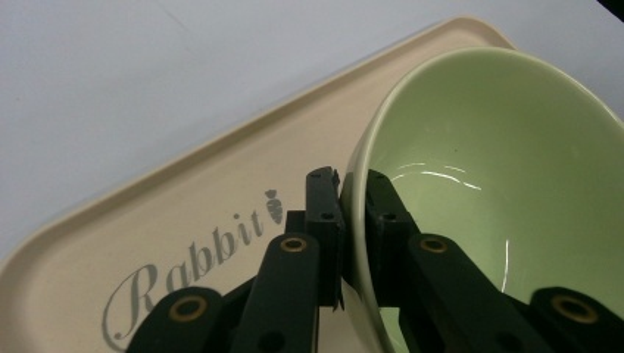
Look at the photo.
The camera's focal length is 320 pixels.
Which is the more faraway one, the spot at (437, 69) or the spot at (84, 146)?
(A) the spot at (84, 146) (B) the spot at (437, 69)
A
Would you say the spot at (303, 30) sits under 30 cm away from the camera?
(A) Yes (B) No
A
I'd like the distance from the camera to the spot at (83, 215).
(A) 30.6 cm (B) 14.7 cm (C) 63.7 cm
B
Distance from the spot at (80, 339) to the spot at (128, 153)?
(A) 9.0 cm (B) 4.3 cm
A
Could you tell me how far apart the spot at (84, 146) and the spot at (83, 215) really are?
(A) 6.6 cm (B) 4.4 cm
B
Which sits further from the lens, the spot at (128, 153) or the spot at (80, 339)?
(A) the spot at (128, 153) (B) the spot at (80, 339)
A
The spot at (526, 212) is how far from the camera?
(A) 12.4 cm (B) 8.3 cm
A
